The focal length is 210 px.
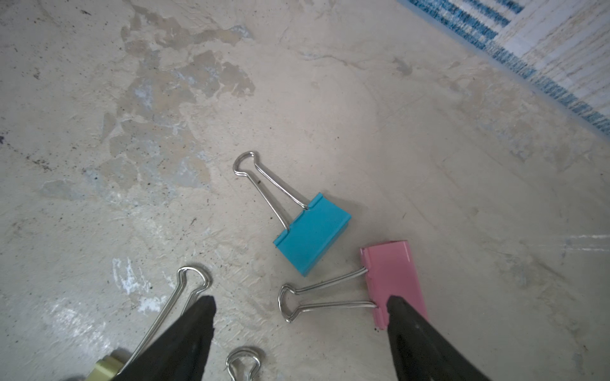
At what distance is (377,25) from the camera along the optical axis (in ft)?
0.739

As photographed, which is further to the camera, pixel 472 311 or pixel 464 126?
pixel 464 126

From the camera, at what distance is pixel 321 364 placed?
149 mm

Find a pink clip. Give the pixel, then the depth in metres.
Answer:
(393, 277), 0.148 metres

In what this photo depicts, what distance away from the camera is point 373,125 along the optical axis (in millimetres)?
196

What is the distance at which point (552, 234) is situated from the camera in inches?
7.58

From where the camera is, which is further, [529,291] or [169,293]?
[529,291]

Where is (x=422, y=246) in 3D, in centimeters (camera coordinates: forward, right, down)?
(17.6, 9.9, 4.4)

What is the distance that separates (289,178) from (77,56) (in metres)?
0.202

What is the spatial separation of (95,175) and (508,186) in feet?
1.145

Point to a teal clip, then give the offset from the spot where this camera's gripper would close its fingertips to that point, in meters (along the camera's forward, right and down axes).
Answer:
(312,234), offset (0.056, 0.007, -0.021)

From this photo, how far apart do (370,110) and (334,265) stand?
0.442ft

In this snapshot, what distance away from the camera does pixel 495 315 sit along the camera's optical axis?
17.0 centimetres

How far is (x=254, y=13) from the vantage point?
0.210 metres

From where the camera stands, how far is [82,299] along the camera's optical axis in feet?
0.463

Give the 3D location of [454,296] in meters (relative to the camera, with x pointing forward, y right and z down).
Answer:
(0.170, 0.121, 0.080)

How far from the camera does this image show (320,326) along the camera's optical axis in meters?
0.154

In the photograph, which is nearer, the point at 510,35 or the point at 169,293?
the point at 169,293

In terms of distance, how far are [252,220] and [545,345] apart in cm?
25.0
